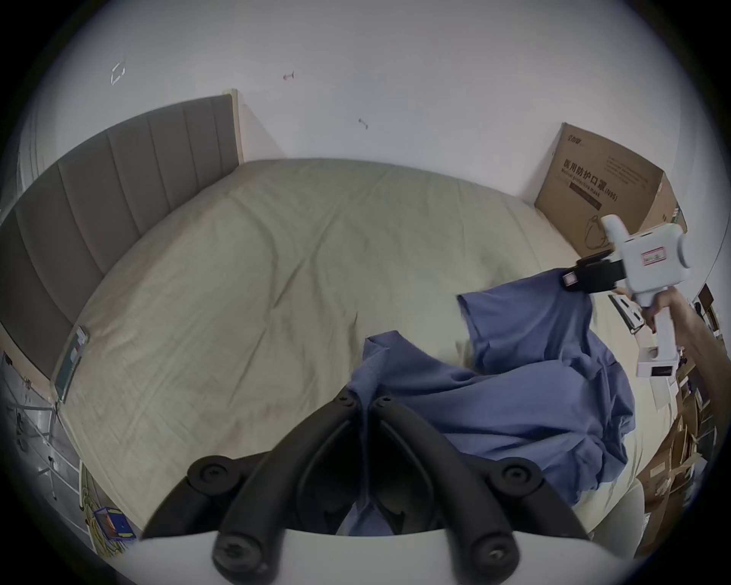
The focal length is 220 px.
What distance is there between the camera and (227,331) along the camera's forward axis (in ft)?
0.789

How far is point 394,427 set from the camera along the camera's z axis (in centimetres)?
7.2

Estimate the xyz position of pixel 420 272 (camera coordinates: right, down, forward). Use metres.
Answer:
(0.091, -0.035, 0.349)

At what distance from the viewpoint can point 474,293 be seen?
1.011 ft

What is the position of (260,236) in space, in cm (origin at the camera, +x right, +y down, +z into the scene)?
(-20.3, -11.0, 37.9)

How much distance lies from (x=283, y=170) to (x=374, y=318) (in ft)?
2.321

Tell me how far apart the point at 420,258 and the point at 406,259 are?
28 mm

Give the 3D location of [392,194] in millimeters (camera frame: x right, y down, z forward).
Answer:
(75, -282, 569)

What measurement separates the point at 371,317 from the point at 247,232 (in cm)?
31.1

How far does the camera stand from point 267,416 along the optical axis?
0.598 ft

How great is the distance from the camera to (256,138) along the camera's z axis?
0.753 meters

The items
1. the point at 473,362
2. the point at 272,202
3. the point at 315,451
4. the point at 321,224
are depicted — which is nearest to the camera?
the point at 315,451

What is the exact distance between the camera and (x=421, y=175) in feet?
2.452

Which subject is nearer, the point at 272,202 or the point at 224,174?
the point at 272,202

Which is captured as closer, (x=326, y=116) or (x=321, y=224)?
(x=321, y=224)

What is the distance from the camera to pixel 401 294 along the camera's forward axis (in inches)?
12.31

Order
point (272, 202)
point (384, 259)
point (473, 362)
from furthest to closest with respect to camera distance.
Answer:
point (272, 202) → point (384, 259) → point (473, 362)

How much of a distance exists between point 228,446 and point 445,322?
11.91 inches

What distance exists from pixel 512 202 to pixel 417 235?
0.684 metres

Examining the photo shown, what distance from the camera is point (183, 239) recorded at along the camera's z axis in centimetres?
36.5

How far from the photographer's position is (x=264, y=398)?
0.639ft

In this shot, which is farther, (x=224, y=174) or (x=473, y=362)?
(x=224, y=174)

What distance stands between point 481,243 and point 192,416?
591 mm
